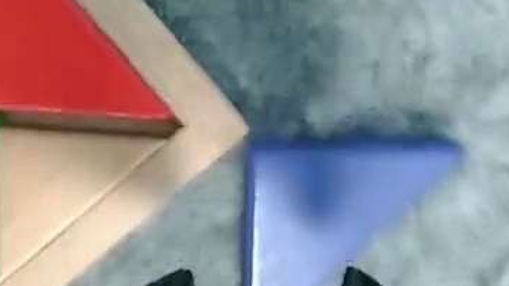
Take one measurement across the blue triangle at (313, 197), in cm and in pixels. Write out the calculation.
Actual size ≈ 3.5 cm
Endpoints: (260, 135), (358, 251)
Size in the image = √((358 - 260)² + (251 - 135)²) = 152 px
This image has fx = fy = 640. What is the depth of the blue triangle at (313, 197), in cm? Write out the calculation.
Distance = focal length · actual size / size in the image = 640 · 3.5 / 152 = 14.7 cm
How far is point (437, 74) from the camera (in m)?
0.14
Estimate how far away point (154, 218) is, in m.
0.15
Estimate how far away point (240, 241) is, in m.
0.15
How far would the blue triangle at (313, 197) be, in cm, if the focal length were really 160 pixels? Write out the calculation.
Distance = focal length · actual size / size in the image = 160 · 3.5 / 152 = 3.7 cm
